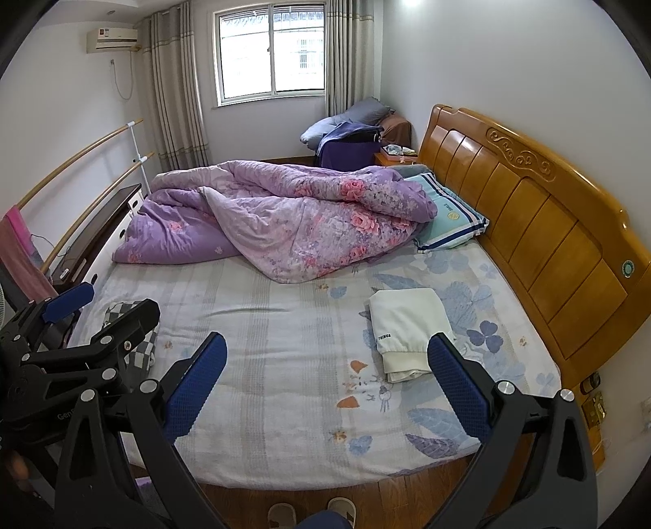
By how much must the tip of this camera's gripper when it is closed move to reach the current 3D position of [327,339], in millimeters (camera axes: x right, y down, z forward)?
(5, 196, 636)

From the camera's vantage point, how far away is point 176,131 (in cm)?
247.7

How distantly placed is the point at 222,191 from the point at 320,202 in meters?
0.656

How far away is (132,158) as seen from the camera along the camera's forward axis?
2.143 m

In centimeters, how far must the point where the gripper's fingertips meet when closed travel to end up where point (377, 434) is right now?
59.4

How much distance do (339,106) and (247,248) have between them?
96.57 inches

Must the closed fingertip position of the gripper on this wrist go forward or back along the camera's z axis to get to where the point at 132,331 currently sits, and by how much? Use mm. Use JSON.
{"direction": "back", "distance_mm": 31}

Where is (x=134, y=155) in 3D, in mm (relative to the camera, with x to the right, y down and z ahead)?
(-2307, -1326, 2153)

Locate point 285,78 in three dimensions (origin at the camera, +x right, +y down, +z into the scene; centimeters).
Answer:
(-49.7, -230.4, 244.1)

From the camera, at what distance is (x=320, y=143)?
7.112ft

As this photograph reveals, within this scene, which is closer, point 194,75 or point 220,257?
point 220,257

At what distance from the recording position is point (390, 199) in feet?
3.043

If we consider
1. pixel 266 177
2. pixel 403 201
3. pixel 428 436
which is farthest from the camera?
pixel 266 177

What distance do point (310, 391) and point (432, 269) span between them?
684 mm

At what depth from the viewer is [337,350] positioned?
2.407 feet

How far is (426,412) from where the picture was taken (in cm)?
57.3

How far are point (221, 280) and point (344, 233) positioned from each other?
521 mm

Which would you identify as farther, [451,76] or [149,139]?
[149,139]

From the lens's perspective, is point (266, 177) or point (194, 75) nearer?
point (266, 177)

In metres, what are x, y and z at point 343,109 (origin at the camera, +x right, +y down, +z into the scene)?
(0.214, -1.866, 2.589)

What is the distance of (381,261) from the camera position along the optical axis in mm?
1022

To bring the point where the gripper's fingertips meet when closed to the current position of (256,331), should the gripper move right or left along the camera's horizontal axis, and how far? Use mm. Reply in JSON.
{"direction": "left", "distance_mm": 226}

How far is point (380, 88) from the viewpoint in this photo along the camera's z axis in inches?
98.17

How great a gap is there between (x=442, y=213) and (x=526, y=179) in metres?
0.461

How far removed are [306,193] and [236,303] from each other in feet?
1.935

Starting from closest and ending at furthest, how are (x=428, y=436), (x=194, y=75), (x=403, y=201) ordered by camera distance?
1. (x=428, y=436)
2. (x=403, y=201)
3. (x=194, y=75)

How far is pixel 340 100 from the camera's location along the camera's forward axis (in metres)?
2.511
